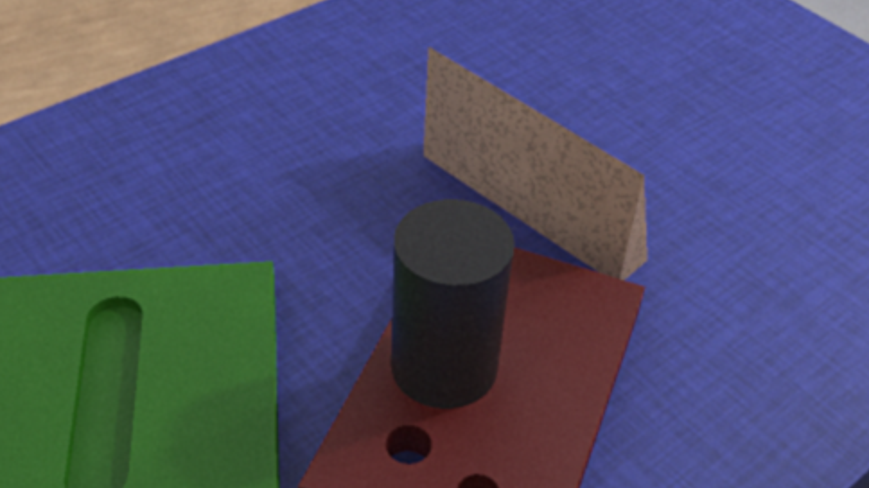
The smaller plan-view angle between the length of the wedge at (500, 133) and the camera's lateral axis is 44°.
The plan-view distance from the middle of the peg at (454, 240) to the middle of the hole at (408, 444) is 3.2 centimeters.
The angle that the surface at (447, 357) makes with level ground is 90°.
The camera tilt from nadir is 45°.
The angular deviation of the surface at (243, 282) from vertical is 90°.
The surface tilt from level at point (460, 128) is 90°.
